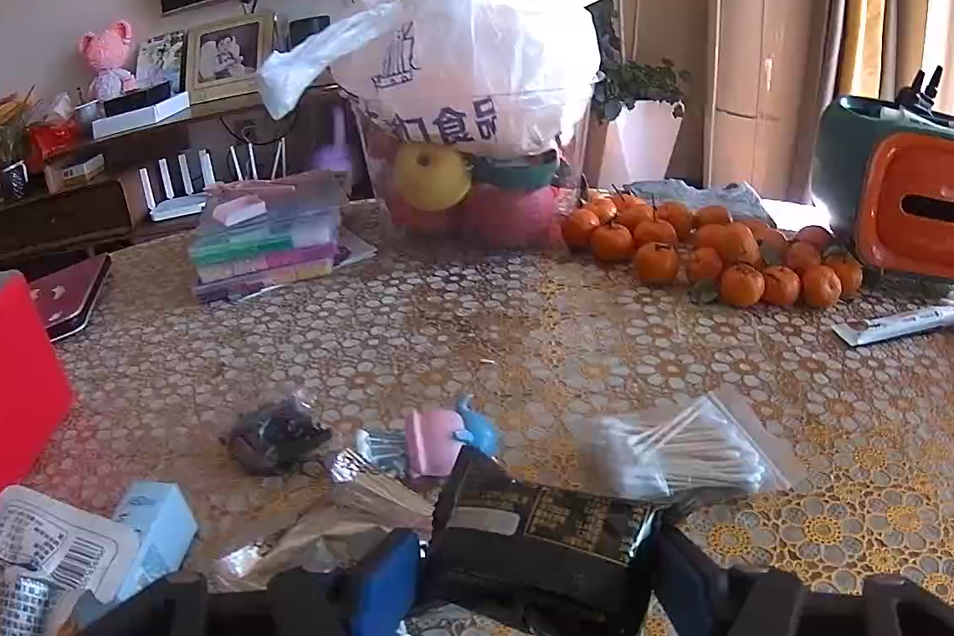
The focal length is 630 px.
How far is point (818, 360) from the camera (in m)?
0.40
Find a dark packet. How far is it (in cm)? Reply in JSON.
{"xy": [554, 564], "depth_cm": 13.3}
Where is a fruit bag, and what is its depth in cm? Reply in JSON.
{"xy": [461, 62], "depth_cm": 40.9}
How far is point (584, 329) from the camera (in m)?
0.43
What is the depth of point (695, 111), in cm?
162.9
